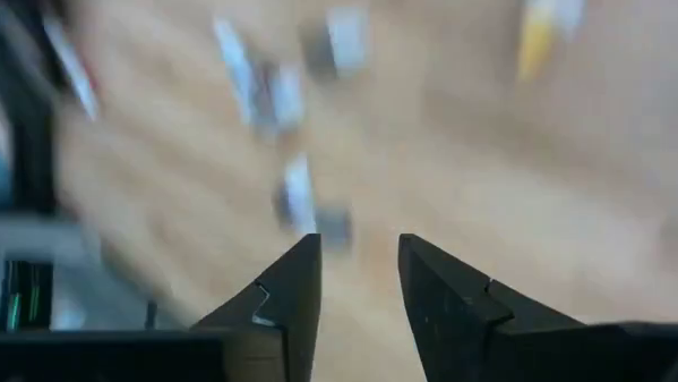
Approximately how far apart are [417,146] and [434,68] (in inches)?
2.03

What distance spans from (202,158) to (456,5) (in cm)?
25.3

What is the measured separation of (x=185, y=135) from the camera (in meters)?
0.356

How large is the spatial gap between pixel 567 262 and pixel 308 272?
20.8cm

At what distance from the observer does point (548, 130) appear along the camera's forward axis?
0.710ft

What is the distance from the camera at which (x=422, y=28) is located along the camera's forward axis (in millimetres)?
236

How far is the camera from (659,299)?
0.209m

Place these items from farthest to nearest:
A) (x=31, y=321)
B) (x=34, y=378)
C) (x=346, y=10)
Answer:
(x=31, y=321)
(x=346, y=10)
(x=34, y=378)

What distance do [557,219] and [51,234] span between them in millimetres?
561

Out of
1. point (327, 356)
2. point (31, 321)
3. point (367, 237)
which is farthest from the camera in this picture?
point (31, 321)

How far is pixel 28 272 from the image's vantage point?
548mm

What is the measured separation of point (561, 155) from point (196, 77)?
29.7 centimetres

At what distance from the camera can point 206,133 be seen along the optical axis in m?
0.342

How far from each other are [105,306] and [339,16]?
0.484 m

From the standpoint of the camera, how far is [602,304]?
0.222m

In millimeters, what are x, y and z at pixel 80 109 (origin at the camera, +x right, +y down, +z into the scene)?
(-309, -97, 431)

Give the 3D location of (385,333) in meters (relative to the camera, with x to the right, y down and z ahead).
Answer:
(0.037, 0.115, 0.297)

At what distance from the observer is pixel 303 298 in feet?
0.229

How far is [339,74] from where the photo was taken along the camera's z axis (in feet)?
0.883

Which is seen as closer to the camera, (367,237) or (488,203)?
(488,203)

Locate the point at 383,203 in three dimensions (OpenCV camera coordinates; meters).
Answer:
(0.032, 0.009, 0.274)

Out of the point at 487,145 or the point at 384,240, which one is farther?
the point at 384,240

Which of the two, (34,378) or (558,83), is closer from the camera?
(34,378)
